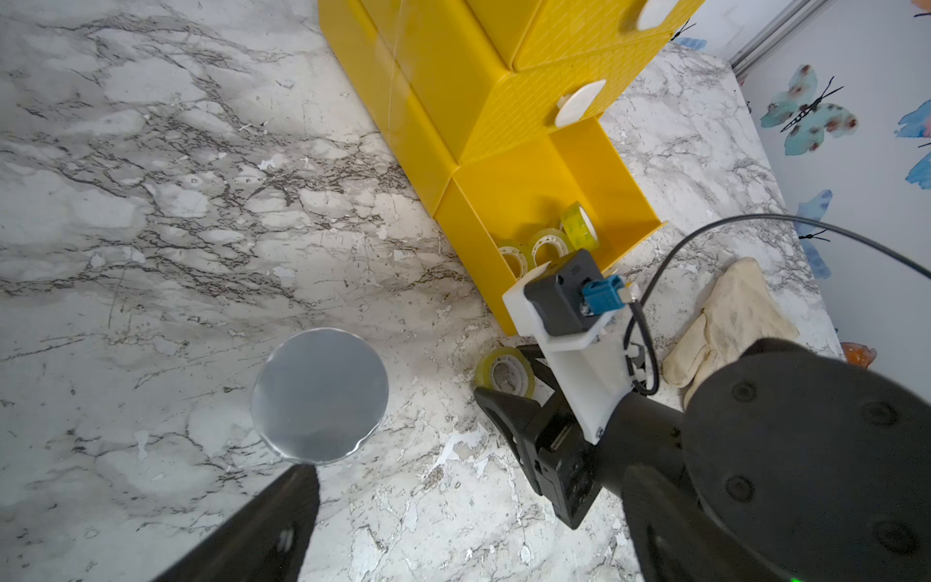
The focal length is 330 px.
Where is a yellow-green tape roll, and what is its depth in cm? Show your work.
Pixel: (502, 370)
Edge pixels: (478, 363), (533, 375)
Size in pixels = sqrt((533 - 478)^2 + (375 - 363)^2) = 56 px
Actual size ≈ 4.6 cm
Depth = focal length * actual size / size in pixels = 330 * 4.6 / 56 = 27.1 cm
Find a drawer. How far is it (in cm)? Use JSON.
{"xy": [538, 31], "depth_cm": 14.7}
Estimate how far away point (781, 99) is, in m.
0.620
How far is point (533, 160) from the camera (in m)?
0.361
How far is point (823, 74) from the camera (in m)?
0.570
